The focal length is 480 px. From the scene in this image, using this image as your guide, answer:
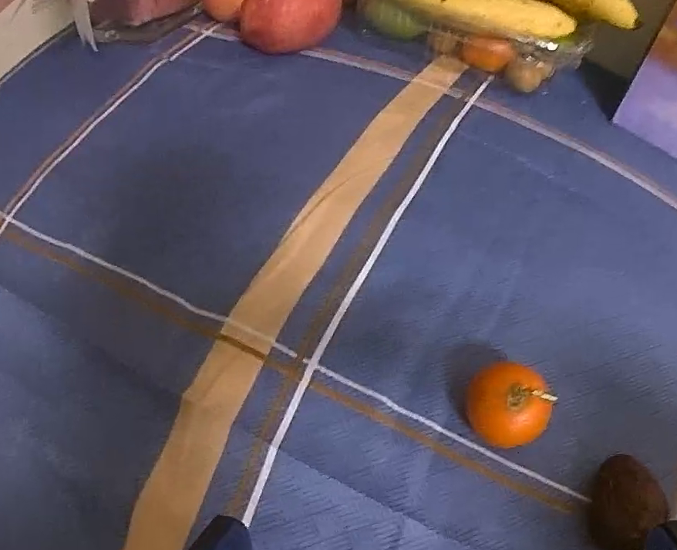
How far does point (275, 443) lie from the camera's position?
0.182 metres

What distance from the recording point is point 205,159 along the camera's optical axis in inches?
10.65

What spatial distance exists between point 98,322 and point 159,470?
0.081 meters

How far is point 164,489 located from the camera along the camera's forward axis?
0.171 m

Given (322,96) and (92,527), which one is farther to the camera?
(322,96)

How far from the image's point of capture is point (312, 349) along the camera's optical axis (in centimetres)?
20.5

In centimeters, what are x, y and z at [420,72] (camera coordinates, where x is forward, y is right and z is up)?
(32.8, 5.3, 15.3)

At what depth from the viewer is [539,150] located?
0.284 metres

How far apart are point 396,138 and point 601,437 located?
0.203 metres

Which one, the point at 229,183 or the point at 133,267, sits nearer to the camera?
the point at 133,267

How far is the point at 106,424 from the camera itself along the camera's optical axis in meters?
0.185

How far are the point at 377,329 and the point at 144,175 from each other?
17.1 centimetres

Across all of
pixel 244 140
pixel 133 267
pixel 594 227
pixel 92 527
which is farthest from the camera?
pixel 244 140

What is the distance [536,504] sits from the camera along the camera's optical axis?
0.547 feet

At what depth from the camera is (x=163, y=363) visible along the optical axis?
201 mm

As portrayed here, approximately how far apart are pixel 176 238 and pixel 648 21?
410 mm

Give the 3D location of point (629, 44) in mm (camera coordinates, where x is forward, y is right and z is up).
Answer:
(343, 246, 233)
